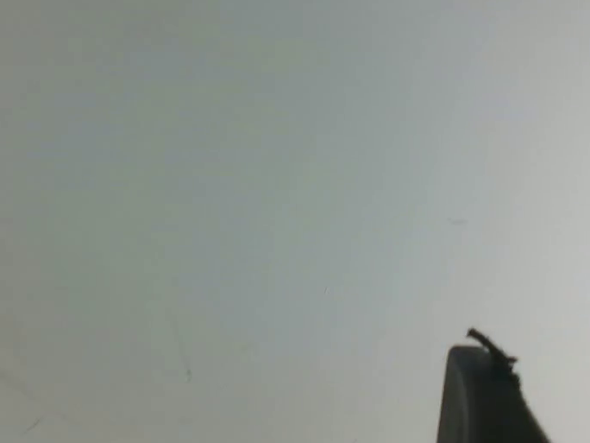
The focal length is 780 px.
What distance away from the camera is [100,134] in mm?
461

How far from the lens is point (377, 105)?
1.595 ft

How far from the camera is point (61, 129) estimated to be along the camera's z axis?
45.5 centimetres

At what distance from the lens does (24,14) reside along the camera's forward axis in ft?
1.382

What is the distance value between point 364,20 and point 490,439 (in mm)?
395

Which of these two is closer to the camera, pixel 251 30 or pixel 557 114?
pixel 251 30

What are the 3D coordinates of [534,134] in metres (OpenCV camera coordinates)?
(0.156, -0.057, 0.516)

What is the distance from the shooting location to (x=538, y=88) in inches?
19.74

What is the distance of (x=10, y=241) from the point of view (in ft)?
1.578

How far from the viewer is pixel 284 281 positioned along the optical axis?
1.741ft

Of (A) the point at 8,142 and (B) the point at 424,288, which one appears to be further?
(B) the point at 424,288

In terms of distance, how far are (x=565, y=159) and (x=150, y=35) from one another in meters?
0.285

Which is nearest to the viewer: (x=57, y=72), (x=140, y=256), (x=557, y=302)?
(x=57, y=72)

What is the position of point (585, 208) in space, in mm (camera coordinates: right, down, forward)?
(201, -9, 549)

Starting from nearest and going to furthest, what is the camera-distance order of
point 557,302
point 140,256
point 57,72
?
point 57,72, point 140,256, point 557,302

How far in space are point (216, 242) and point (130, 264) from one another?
0.188ft

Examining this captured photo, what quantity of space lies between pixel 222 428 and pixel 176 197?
0.626ft

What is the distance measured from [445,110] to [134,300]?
0.778ft

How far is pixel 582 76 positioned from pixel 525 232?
113mm

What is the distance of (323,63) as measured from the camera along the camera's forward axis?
0.467 m

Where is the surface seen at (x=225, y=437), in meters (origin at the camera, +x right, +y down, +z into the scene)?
(-0.052, 0.160, 0.580)

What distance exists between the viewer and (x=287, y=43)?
1.499 ft

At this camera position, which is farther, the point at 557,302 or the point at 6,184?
the point at 557,302
